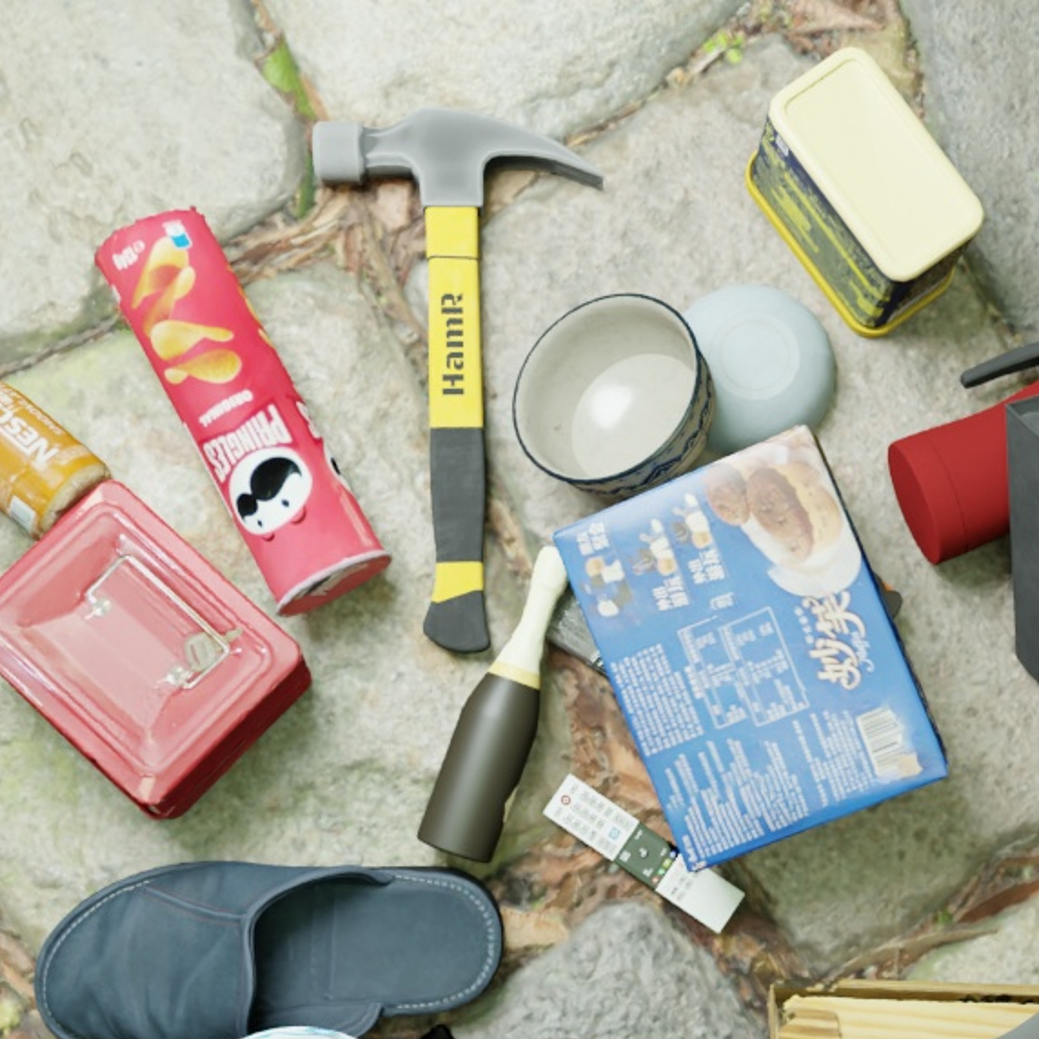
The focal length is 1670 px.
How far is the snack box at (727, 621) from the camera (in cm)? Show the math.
Opposite edges: (679, 477), (822, 823)
True size across the view ≈ 20.8 cm
Apparent size = √((822 − 679)² + (823 − 477)²) = 374 px
Depth = focal length × true size / apparent size = 1670 × 20.8 / 374 = 92.9 cm
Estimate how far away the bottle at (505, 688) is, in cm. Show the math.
Opposite edges: (558, 550), (447, 854)
True size across the view ≈ 18.6 cm
Apparent size = √((558 − 447)² + (854 − 550)²) = 324 px
Depth = focal length × true size / apparent size = 1670 × 18.6 / 324 = 95.9 cm
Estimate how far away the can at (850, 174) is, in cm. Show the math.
Opposite edges: (786, 85), (940, 293)
True size across the view ≈ 15.0 cm
Apparent size = √((940 − 786)² + (293 − 85)²) = 259 px
Depth = focal length × true size / apparent size = 1670 × 15.0 / 259 = 96.7 cm
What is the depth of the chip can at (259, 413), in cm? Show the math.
Opposite edges: (142, 218), (339, 596)
True size across the view ≈ 24.5 cm
Apparent size = √((339 − 142)² + (596 − 218)²) = 426 px
Depth = focal length × true size / apparent size = 1670 × 24.5 / 426 = 96.0 cm
